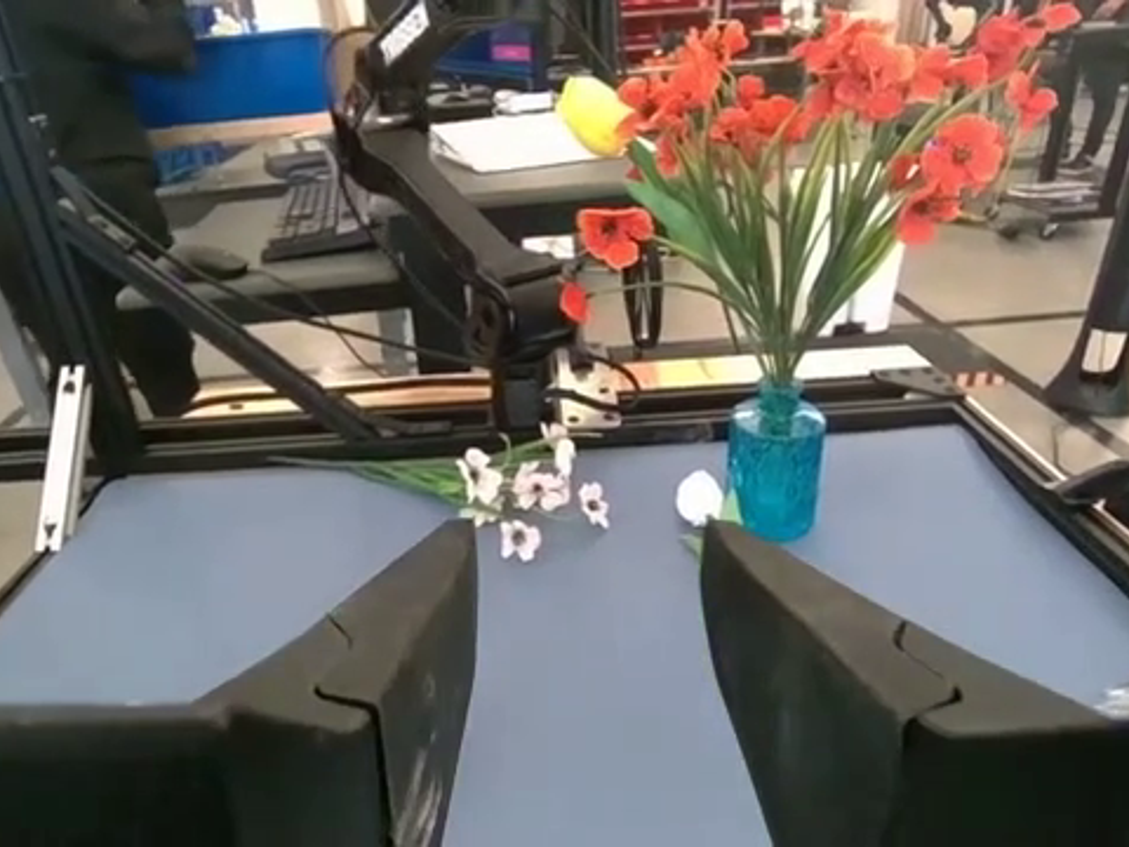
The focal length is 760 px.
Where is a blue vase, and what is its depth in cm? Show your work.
Location: (775, 422)
Edge pixels: (727, 459), (819, 465)
Apparent size = sqrt((819 - 727)^2 + (465 - 459)^2) = 92 px
Physical size ≈ 5.9 cm
Depth = focal length * physical size / apparent size = 760 * 5.9 / 92 = 48.7 cm
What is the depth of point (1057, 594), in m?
0.46
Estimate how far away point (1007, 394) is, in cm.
252.8
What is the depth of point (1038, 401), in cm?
247.0
